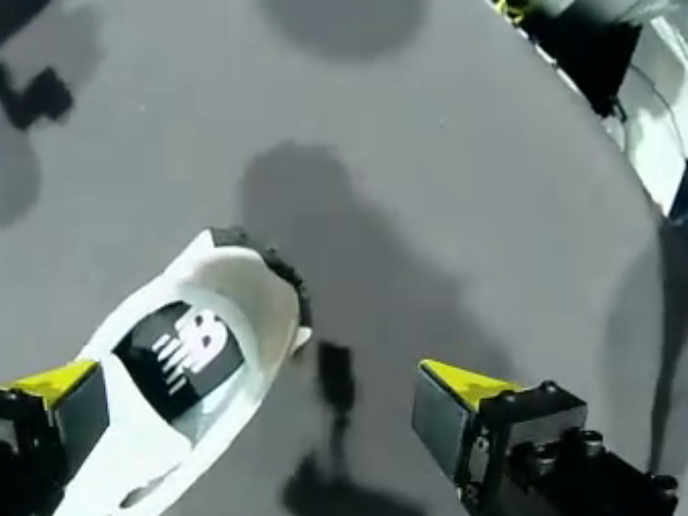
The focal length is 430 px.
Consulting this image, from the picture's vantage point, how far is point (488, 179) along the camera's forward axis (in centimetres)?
29.6

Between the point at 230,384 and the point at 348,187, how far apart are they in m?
0.144

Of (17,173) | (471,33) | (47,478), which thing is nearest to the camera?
(47,478)

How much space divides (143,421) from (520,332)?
0.260 metres

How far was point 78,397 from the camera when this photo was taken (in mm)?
78

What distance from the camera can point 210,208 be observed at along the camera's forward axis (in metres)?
0.265

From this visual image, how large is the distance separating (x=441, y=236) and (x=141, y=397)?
21.1 centimetres

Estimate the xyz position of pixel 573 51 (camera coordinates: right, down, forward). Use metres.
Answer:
(0.429, -0.350, 0.631)

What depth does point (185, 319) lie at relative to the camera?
0.225 m

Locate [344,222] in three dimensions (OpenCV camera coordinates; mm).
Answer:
(0, -23, 280)

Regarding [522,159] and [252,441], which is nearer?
[252,441]

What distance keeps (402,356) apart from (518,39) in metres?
0.263

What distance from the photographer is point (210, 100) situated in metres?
0.263

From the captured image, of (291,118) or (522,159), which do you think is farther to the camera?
(522,159)

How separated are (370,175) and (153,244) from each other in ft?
0.493

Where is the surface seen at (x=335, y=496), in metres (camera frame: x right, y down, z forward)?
(0.000, 0.177, 0.284)

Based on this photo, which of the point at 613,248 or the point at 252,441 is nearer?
the point at 252,441

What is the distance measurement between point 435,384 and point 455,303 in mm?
201

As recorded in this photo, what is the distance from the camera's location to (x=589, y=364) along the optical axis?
31.7 cm

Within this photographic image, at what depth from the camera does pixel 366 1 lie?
0.279m

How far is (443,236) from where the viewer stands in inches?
11.46

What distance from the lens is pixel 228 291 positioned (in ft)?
0.532

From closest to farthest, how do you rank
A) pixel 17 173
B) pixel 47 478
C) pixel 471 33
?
pixel 47 478, pixel 17 173, pixel 471 33
